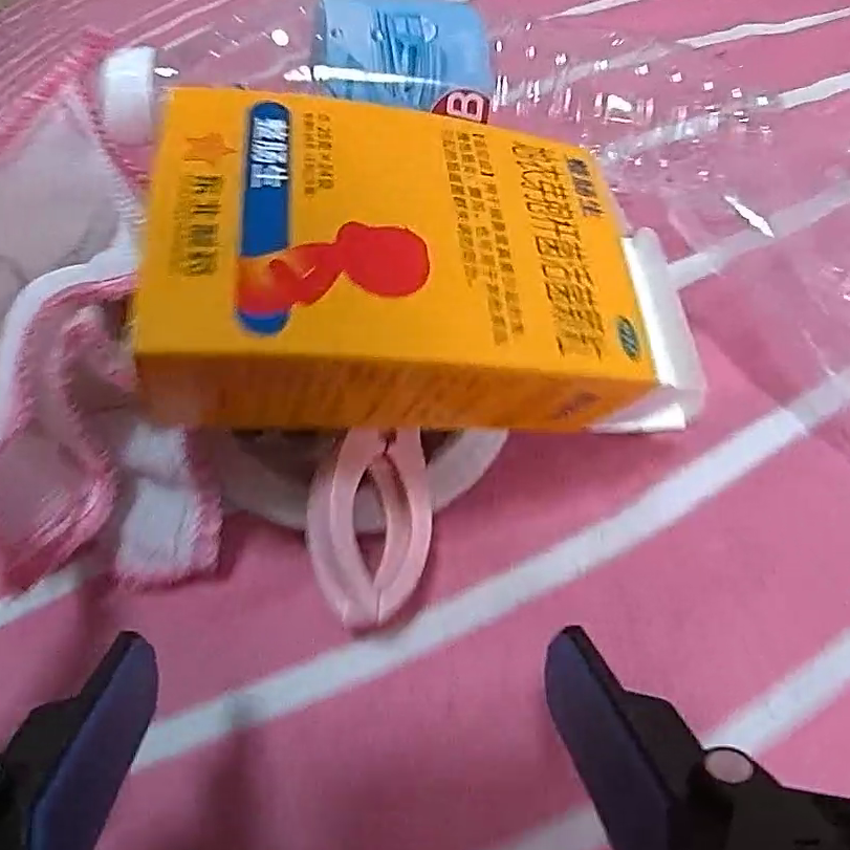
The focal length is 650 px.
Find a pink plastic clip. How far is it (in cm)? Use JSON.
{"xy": [363, 597], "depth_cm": 15.6}
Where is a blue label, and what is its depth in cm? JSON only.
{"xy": [264, 233], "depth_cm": 11.8}
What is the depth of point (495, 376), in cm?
12.7
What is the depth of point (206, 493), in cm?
17.4
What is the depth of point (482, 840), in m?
0.136
